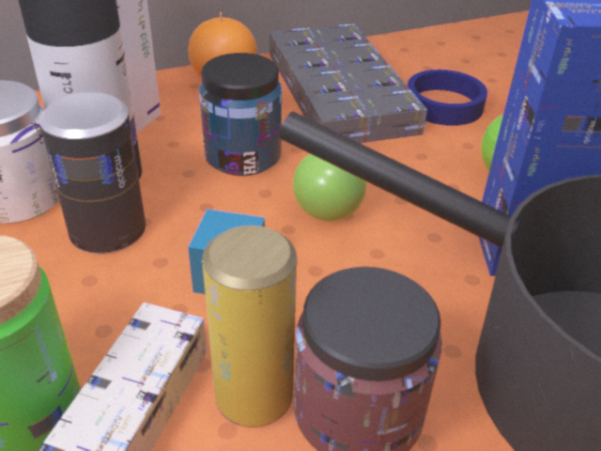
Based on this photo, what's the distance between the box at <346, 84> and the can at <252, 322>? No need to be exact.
approx. 44 cm
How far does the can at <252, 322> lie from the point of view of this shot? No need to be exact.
approx. 37 cm
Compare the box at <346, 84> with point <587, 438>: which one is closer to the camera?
point <587, 438>
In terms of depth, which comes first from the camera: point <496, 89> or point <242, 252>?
point <242, 252>
